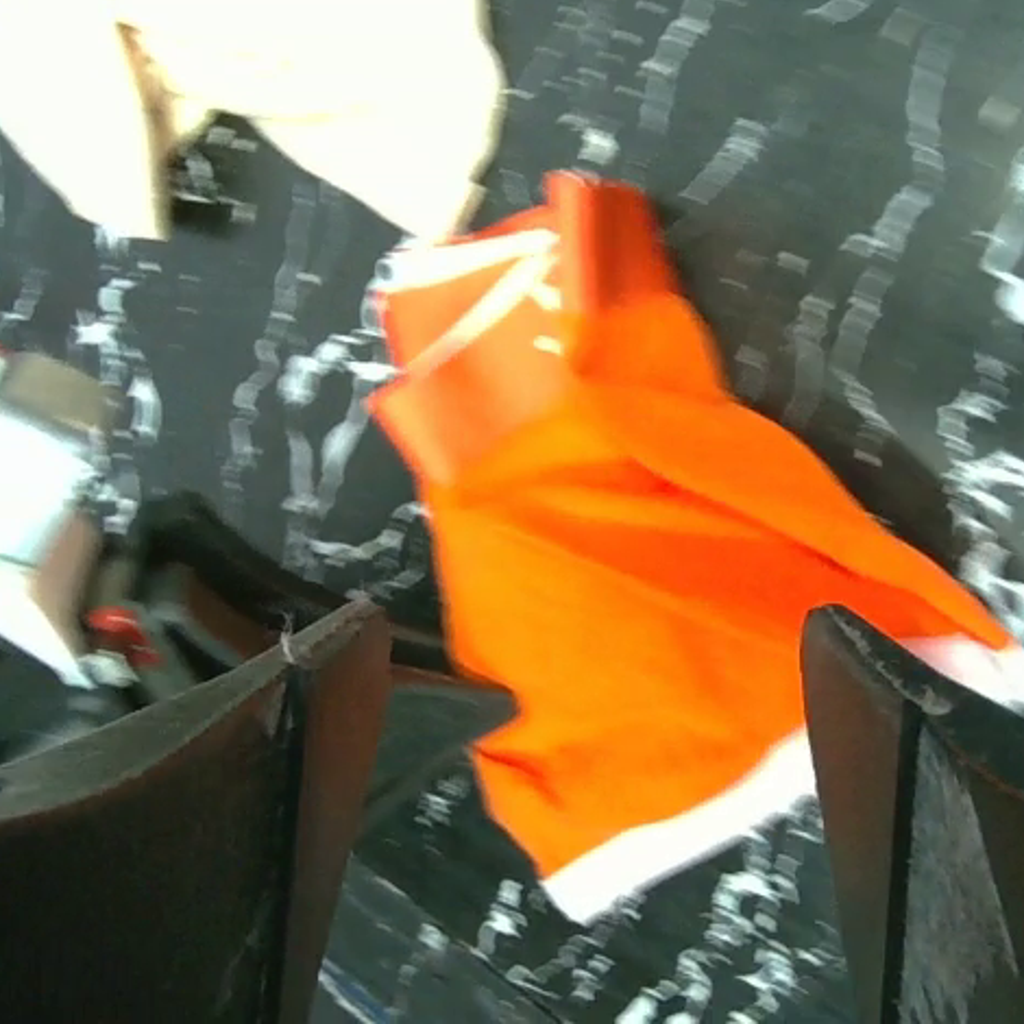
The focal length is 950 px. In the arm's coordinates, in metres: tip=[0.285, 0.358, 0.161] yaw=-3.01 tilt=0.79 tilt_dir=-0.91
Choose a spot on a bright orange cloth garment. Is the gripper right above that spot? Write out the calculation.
Bright orange cloth garment: at (648, 528)
Going straight down, the gripper lands at: (806, 490)
Gap right in the image ≈ -0.043 m
Gap up in the image ≈ -0.012 m
Image right, in the arm's axes = (cos(yaw), sin(yaw)) = (cos(-3.01), sin(-3.01)) = (-0.991, -0.131)
Image up, in the arm's axes = (-sin(yaw), cos(yaw)) = (0.131, -0.991)
Move = gap right · image right + gap up · image up = -0.043 · (-0.991, -0.131) + (-0.012) · (0.131, -0.991) = (0.041, 0.018) m
New position = tip + move = (0.285, 0.358) + (0.041, 0.018) = (0.326, 0.376) m
Distance to move = √(0.041² + 0.018²) = 0.045 m
Lined up (within 0.02 m)? 0.045 ≥ 0.02, so no
